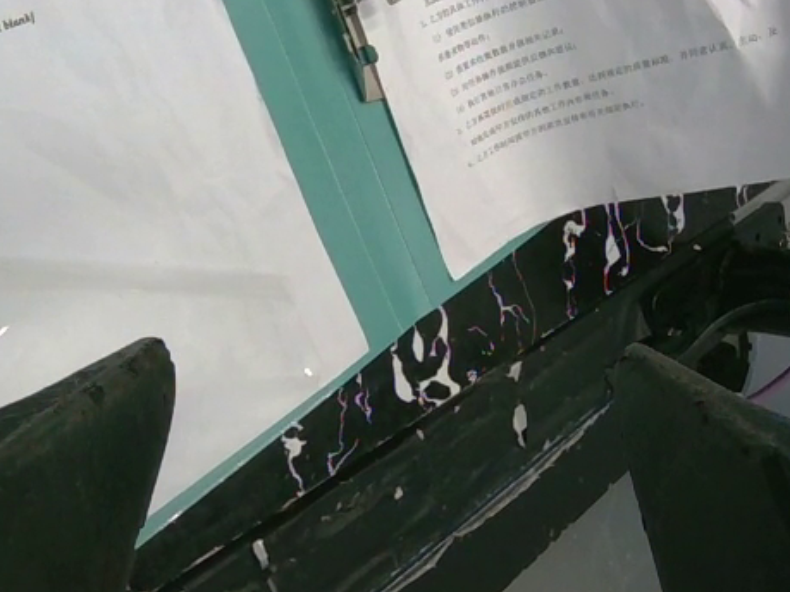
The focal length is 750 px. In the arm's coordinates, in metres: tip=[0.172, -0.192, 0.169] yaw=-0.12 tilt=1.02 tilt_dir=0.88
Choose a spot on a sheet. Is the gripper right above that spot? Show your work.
Sheet: at (525, 97)
Where the gripper would land: (111, 288)
Gap right in the picture ≈ 0.217 m
Gap up in the picture ≈ 0.088 m
Picture right, in the arm's axes = (cos(yaw), sin(yaw)) = (cos(-0.12), sin(-0.12)) = (0.993, -0.120)
Picture up, in the arm's axes = (-sin(yaw), cos(yaw)) = (0.120, 0.993)
Move = gap right × picture right + gap up × picture up = 0.217 × (0.993, -0.120) + 0.088 × (0.120, 0.993) = (0.226, 0.061) m
New position = tip + move = (0.172, -0.192) + (0.226, 0.061) = (0.398, -0.131) m
Distance to move = √(0.226² + 0.061²) = 0.234 m
Lined up (within 0.02 m)? 0.234 ≥ 0.02, so no
